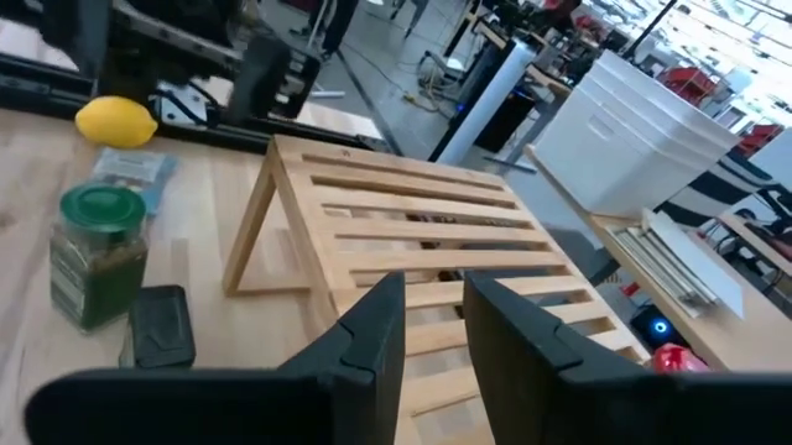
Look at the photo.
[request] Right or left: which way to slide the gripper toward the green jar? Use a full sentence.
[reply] Compared with the jaws, the green jar is off to the left.
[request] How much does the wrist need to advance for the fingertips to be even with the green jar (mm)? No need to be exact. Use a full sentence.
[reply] The fingertips would come level with the green jar after a forward move of 126 millimetres.
